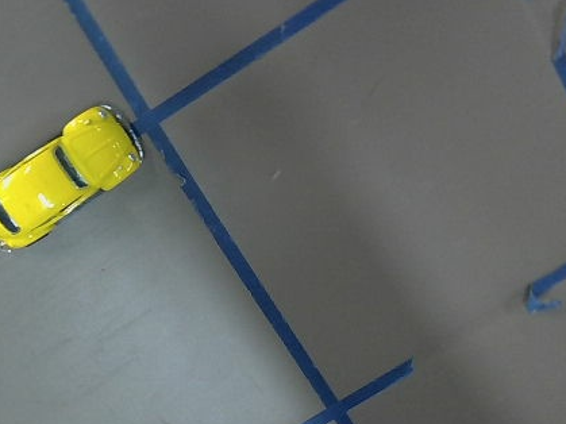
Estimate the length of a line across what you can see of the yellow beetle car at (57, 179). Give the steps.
Actual span: about 3.9 cm
Edge pixels: (37, 152), (77, 207)
Span in the image = sqrt((77 - 37)^2 + (207 - 152)^2) = 68 px
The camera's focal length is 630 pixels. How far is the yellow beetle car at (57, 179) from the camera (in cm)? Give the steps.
Distance = focal length * actual span / span in the image = 630 * 3.9 / 68 = 36.1 cm
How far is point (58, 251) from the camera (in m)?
0.401
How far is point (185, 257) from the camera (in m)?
0.404
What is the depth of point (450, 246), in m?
0.409
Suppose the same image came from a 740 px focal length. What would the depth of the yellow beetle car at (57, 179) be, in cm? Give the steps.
Distance = focal length * actual span / span in the image = 740 * 3.9 / 68 = 42.4 cm
